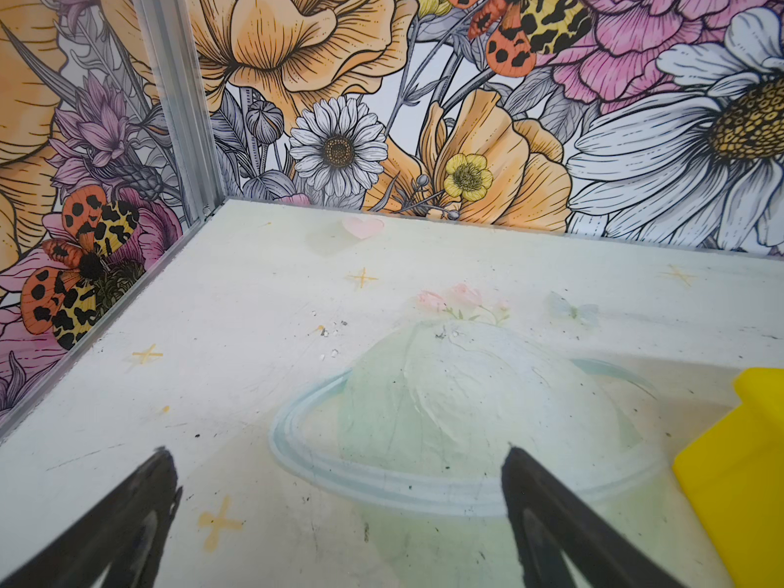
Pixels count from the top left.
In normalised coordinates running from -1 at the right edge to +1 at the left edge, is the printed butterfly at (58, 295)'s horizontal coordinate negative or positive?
Positive
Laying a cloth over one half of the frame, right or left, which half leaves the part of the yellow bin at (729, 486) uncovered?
Left
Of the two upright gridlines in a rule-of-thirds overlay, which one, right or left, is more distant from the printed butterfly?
Right
